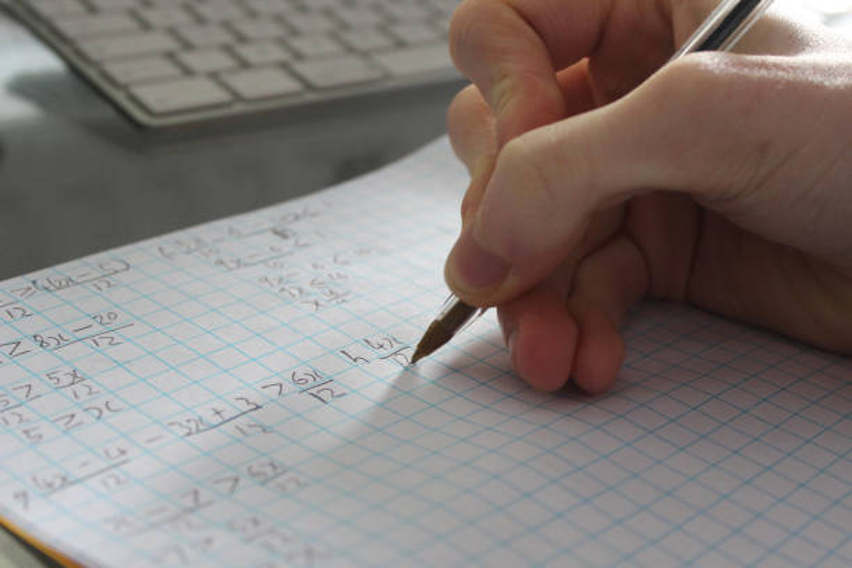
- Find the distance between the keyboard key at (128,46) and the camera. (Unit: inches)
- Somewhere near 13.4 in.
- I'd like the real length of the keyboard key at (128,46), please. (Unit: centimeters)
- Maybe 2.5 cm.
